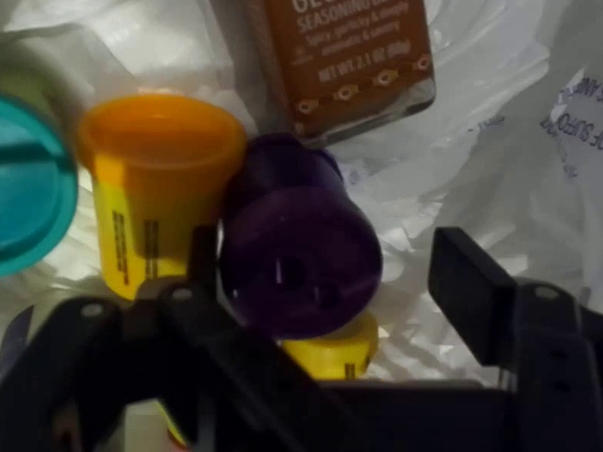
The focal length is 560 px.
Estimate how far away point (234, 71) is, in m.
0.182
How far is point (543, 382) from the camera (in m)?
0.089
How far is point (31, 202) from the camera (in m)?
0.145
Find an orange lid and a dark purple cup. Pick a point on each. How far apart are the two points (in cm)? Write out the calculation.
Orange lid: at (158, 140), depth ≈ 16.4 cm
Dark purple cup: at (302, 253), depth ≈ 15.3 cm
Gap across the image ≈ 5.1 cm
Depth gap = 16.4 − 15.3 = 1.1 cm
Straight-line distance = √(gap across the image² + depth gap²) = √(5.1² + 1.1²) = 5.2 cm
